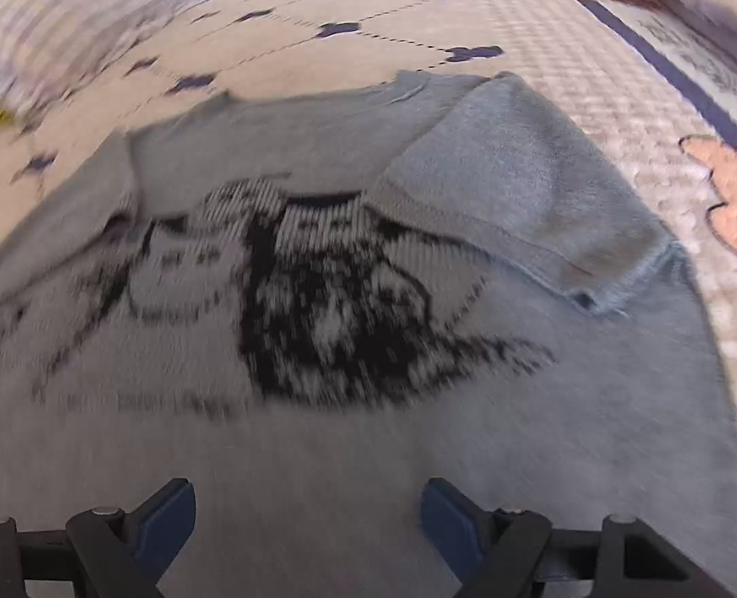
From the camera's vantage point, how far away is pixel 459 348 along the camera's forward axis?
7.65 inches

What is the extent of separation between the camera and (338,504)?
15.6 centimetres

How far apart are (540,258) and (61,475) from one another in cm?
22.8

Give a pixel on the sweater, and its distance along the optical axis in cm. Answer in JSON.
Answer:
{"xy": [316, 435], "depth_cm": 17.5}

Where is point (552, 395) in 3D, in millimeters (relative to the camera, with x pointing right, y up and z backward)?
(68, -33, -173)

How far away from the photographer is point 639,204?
22.3cm

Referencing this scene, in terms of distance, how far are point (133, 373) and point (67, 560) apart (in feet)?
0.483

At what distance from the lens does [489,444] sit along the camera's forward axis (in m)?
0.164

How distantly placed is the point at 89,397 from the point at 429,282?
161 mm

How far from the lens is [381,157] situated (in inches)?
12.00

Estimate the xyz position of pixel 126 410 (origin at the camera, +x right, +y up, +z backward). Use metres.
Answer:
(-0.102, -0.046, -0.191)

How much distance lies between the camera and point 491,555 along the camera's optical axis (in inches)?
2.87

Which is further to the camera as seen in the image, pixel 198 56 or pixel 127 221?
pixel 198 56

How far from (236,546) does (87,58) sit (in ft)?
2.819

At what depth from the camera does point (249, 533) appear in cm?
15.1

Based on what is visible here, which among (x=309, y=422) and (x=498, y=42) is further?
(x=498, y=42)

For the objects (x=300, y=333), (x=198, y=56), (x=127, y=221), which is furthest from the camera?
(x=198, y=56)

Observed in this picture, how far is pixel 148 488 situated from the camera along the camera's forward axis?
16.5 centimetres
